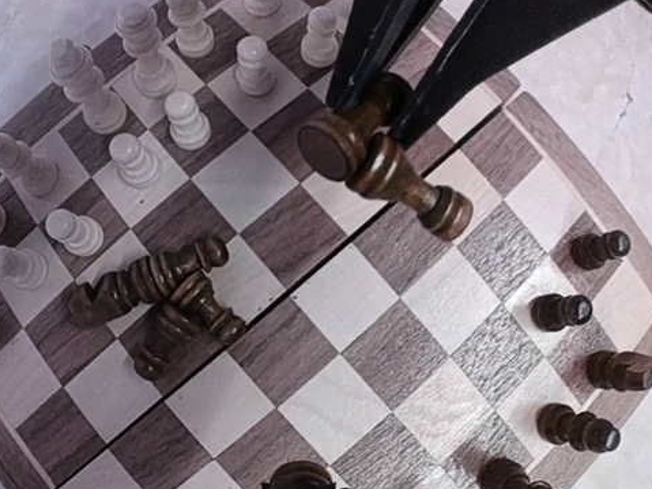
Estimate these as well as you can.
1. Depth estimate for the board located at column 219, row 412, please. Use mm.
165 mm.
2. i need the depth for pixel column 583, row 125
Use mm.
233 mm.
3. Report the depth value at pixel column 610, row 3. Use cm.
6.7 cm.
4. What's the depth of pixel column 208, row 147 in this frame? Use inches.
7.3 in.
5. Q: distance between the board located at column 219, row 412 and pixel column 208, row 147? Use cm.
10.2 cm.
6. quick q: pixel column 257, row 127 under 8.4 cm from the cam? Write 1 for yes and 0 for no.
0
